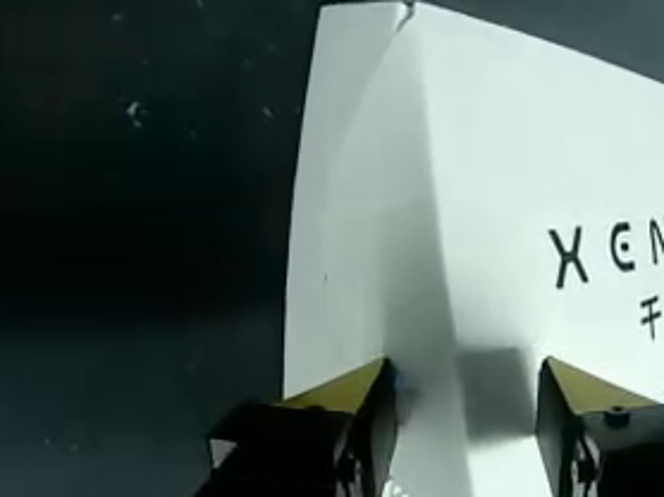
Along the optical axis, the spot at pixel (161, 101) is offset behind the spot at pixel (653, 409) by 47 mm.
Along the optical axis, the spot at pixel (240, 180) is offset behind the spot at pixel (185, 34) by 23 mm.
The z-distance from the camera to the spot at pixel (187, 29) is 116 mm.
